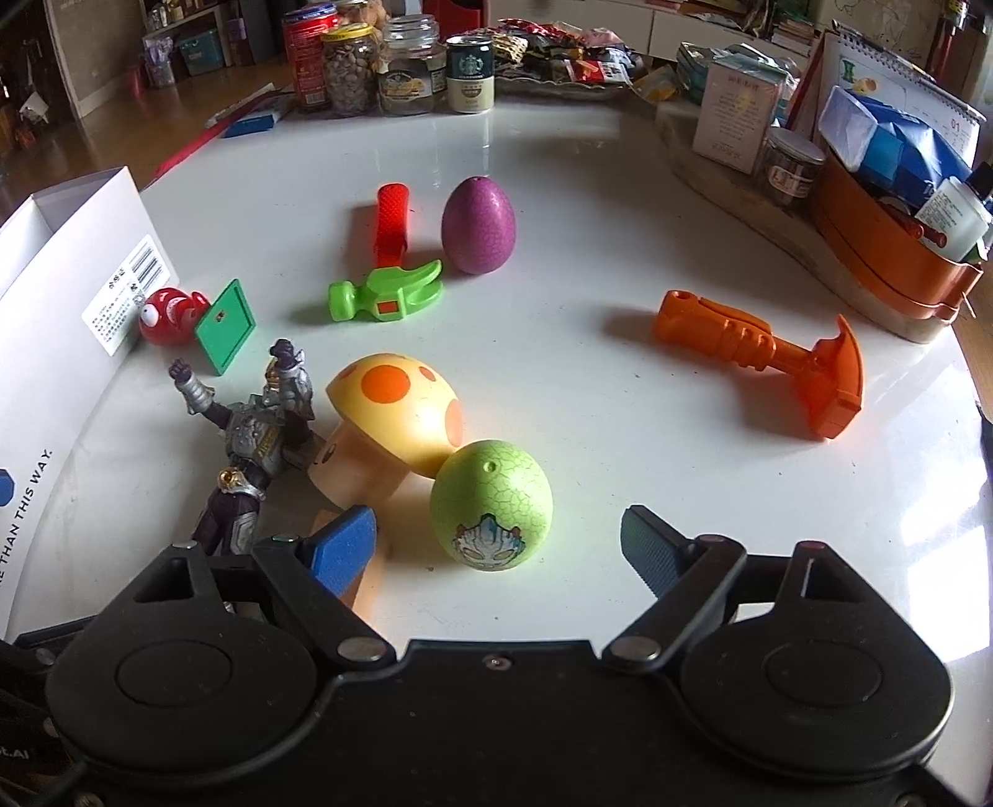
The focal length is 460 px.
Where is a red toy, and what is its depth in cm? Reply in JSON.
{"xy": [170, 315], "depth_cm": 24.3}
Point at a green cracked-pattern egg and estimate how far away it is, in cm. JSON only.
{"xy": [491, 494], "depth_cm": 15.1}
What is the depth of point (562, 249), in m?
0.322
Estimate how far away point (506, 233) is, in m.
0.273
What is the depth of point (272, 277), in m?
0.307
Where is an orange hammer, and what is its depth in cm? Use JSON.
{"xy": [825, 374], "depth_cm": 22.4}
